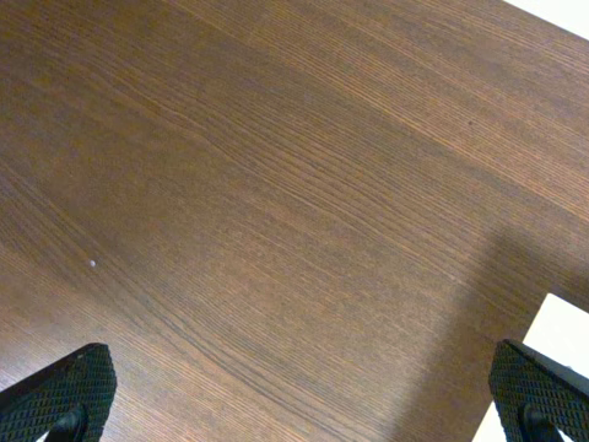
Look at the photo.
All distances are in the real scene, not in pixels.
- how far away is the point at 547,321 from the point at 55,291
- about 416 millimeters
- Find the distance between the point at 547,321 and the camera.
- about 290 millimeters
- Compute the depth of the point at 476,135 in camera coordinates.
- about 350 millimeters
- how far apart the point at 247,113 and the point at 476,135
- about 209 millimeters
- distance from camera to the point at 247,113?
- about 373 millimeters
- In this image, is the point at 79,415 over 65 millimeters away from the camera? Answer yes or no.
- yes
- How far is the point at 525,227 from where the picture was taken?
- about 338 millimeters
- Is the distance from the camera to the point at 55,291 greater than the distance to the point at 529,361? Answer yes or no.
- yes
